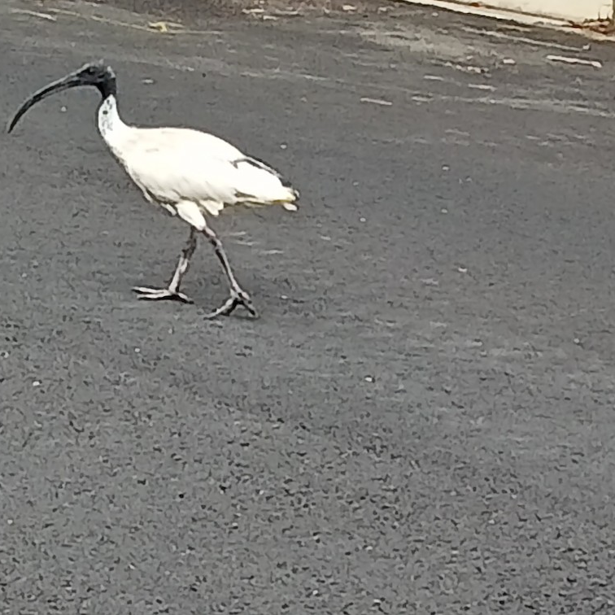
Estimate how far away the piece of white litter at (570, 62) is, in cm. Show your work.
Edge pixels: (545, 56), (602, 65)
Actual span ≈ 29.7 cm
Span in pixels = √((602 − 545)² + (65 − 56)²) = 58 px
Focal length ≈ 1870 px
Distance from the camera = focal length × actual span / span in pixels = 1870 × 29.7 / 58 = 957.6 cm
